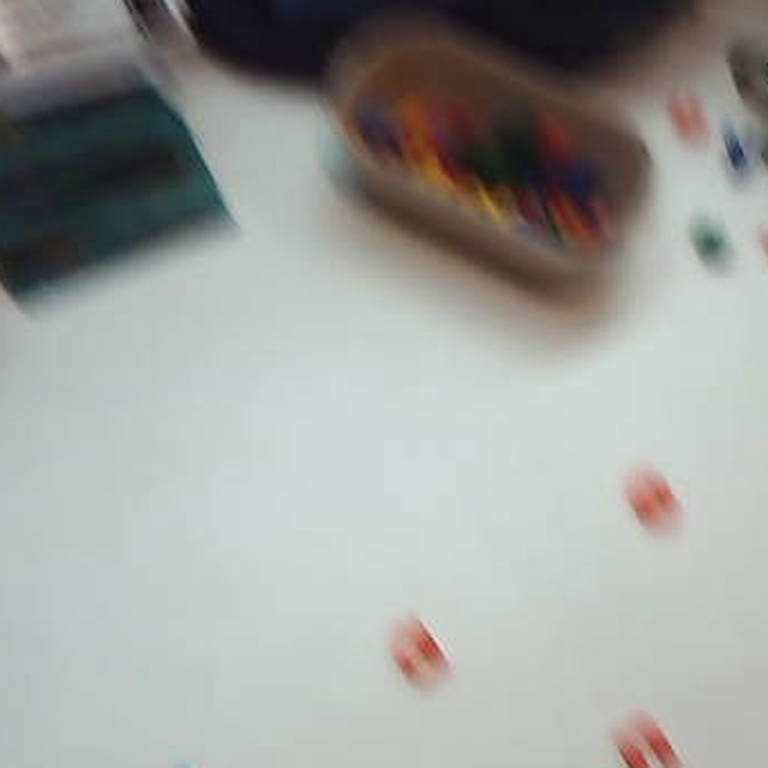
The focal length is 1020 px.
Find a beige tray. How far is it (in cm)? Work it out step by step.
Location: (398, 55)
Edge pixels: (330, 72), (629, 218)
Size in pixels = √((629 − 330)² + (218 − 72)²) = 333 px
Real size ≈ 19.0 cm
Depth = focal length × real size / size in pixels = 1020 × 19.0 / 333 = 58.2 cm
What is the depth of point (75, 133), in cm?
54.8
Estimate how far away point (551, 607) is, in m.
0.506
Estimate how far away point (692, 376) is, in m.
0.581
